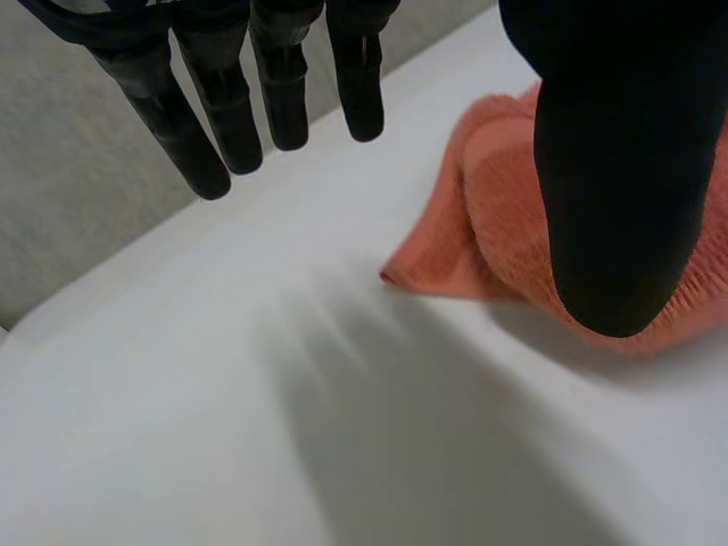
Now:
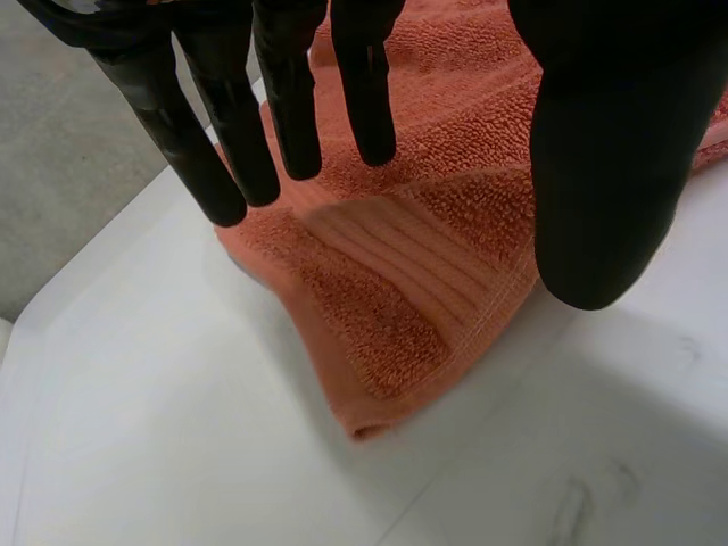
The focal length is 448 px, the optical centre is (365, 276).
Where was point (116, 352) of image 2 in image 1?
[65, 404]
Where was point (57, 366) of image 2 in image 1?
[21, 398]
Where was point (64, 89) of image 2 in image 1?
[93, 144]
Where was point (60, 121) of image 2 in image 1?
[85, 169]
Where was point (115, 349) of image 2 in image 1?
[65, 401]
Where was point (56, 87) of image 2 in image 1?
[87, 142]
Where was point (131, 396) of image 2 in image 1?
[59, 453]
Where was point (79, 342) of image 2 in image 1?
[44, 380]
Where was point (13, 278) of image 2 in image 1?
[17, 292]
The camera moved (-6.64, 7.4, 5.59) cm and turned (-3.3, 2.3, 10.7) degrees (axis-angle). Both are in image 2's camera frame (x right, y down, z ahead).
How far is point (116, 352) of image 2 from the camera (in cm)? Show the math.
Same point in image 1: (65, 404)
Lens distortion: small
With the camera's turn undone = (65, 404) rotated by (3.3, -2.3, -10.7) degrees = (71, 435)
Disparity in y = 435 − 352 = 83 px
Pixels from centre = 435 − 276 = 159 px
Depth = (focal length × move down − pixels from centre × move ahead) ÷ disparity = (448 × 7.4 − 159 × 5.59) ÷ 83 = (3315.2 − 888.81) ÷ 83 = 2426.39 ÷ 83 = 29.2 cm
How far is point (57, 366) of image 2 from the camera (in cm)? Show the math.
Same point in image 1: (21, 398)
Lens distortion: small
With the camera's turn undone = (21, 398) rotated by (3.3, -2.3, -10.7) degrees = (25, 438)
Disparity in y = 438 − 366 = 72 px
Pixels from centre = 438 − 276 = 162 px
Depth = (focal length × move down − pixels from centre × move ahead) ÷ disparity = (448 × 7.4 − 162 × 5.59) ÷ 72 = (3315.2 − 905.58) ÷ 72 = 2409.62 ÷ 72 = 33.5 cm
